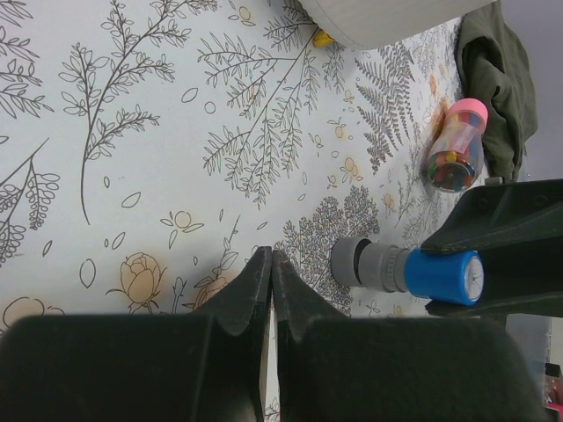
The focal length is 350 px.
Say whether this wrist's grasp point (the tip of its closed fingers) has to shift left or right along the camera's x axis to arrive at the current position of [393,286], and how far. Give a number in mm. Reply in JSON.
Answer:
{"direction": "right", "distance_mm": 69}

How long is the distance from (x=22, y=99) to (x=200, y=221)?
0.077 metres

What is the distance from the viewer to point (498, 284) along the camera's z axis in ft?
0.624

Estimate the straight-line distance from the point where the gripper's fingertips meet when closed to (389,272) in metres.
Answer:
0.081

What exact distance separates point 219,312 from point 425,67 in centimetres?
38.3

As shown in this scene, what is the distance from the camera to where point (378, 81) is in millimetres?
288

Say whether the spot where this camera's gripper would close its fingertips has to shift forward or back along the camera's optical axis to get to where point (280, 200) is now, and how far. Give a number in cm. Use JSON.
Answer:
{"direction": "forward", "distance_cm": 4.3}

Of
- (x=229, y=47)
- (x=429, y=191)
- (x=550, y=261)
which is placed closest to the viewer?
(x=229, y=47)

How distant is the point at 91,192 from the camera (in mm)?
123

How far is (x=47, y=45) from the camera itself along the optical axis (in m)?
0.116

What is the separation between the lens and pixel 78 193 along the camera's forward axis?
0.394 feet

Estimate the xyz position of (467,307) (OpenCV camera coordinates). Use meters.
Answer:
(0.098, 0.047, 0.173)

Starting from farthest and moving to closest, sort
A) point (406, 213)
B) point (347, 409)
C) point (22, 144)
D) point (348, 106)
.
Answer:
point (406, 213), point (348, 106), point (22, 144), point (347, 409)

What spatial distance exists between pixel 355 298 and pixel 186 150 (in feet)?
0.514

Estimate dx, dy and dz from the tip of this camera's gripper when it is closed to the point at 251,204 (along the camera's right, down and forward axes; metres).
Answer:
(-0.011, -0.023, 0.028)

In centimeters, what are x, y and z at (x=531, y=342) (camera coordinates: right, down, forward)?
(52.5, 26.2, 69.6)

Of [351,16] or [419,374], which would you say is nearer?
[419,374]

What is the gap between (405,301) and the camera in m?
0.295

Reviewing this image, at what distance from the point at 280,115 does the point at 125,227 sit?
0.109 meters

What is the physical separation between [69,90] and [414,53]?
1.102 feet

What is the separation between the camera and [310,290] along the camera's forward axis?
0.316ft

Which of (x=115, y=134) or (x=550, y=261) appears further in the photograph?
(x=550, y=261)

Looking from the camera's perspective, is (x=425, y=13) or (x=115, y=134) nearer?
(x=115, y=134)

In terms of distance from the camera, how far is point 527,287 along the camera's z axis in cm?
18.2

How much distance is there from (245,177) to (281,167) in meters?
0.028

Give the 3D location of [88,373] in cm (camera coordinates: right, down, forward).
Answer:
(-1.6, 1.4, 3.0)

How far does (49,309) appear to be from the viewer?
0.112m
